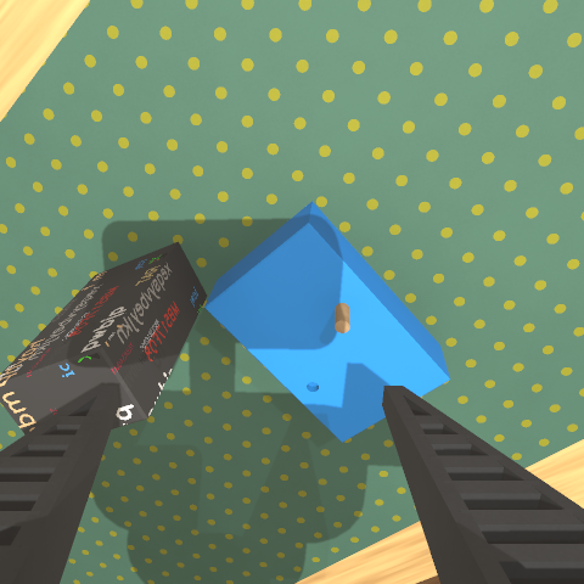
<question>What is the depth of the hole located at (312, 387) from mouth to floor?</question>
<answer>3 mm</answer>
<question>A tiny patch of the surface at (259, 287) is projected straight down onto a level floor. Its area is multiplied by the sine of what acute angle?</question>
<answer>90°</answer>
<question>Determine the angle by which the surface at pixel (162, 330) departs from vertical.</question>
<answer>0°</answer>
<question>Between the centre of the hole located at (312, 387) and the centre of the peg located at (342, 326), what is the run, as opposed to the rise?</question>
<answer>34 mm</answer>
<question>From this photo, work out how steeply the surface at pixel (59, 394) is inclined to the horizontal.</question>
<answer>0°</answer>
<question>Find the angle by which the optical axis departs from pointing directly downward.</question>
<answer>27°</answer>
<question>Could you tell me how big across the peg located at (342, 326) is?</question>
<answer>5 mm</answer>
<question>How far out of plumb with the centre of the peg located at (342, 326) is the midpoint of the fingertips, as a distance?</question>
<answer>24 mm</answer>
